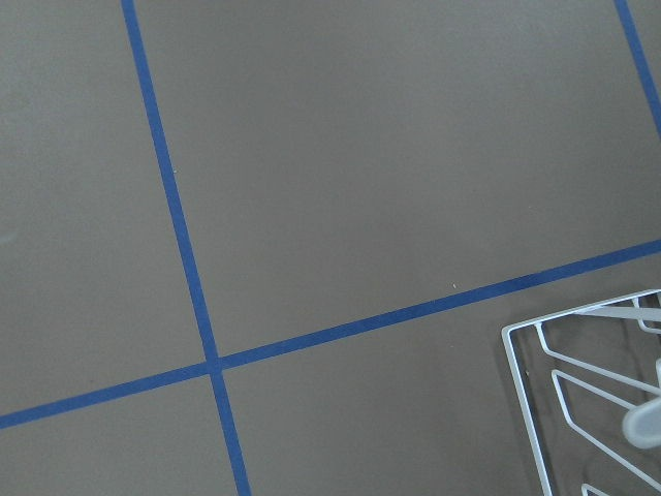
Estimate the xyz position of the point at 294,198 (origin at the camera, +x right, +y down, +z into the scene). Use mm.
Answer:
(-30, -43, 398)

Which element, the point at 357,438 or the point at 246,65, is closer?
the point at 357,438

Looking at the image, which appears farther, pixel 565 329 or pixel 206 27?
pixel 206 27

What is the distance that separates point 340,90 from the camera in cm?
40.4

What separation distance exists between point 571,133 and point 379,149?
0.522ft

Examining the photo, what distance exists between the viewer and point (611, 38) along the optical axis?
1.316 ft

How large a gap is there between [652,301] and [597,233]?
68 millimetres

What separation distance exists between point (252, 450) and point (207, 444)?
0.122 feet

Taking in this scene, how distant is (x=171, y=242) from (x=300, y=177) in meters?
0.12

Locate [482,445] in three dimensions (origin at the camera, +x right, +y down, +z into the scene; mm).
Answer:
(121, 155, 379)

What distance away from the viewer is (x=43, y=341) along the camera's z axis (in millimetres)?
396

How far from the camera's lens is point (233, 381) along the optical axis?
0.39m

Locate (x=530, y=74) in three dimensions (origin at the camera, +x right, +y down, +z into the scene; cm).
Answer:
(16.7, -14.7, 40.1)

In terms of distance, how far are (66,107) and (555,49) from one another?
1.370 feet

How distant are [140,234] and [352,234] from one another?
177 millimetres

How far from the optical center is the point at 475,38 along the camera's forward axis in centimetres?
40.4

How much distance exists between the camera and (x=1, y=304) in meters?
0.40

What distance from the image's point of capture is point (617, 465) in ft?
1.23

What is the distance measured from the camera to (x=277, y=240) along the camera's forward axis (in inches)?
15.61

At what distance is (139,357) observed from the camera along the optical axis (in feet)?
1.29
